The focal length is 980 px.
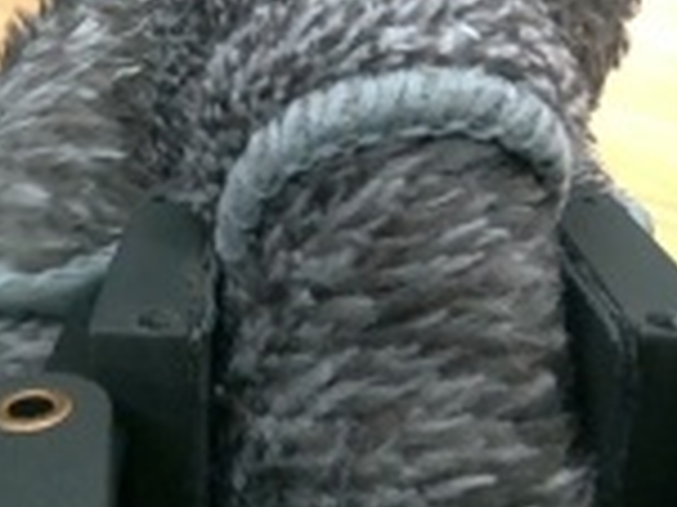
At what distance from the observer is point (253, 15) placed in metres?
0.086

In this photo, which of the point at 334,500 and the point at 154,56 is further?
the point at 154,56

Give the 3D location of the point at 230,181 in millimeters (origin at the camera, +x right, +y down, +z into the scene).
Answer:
(-9, -6, 84)

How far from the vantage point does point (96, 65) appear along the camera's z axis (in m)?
0.104

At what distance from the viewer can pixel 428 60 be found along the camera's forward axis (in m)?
0.079

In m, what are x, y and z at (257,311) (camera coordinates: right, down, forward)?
(-0.007, 0.005, 0.082)

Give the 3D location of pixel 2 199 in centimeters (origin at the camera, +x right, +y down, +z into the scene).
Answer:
(-3.5, -0.6, 9.8)

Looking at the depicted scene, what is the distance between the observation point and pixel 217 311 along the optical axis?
84mm

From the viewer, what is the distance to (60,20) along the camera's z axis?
111mm

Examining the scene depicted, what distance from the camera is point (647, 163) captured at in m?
0.387

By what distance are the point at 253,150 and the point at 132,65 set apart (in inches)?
1.13

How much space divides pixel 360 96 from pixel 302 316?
18mm

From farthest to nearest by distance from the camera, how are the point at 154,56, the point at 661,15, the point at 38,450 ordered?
the point at 661,15
the point at 154,56
the point at 38,450

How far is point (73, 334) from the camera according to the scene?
8.9cm

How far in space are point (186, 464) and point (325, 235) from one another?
2.1cm

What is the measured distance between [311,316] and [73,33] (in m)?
0.050

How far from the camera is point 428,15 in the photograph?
0.265 ft

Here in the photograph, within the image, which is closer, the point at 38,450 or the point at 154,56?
the point at 38,450

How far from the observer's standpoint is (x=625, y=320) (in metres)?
0.076

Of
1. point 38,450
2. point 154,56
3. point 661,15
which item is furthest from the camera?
point 661,15

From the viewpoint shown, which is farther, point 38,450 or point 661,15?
point 661,15
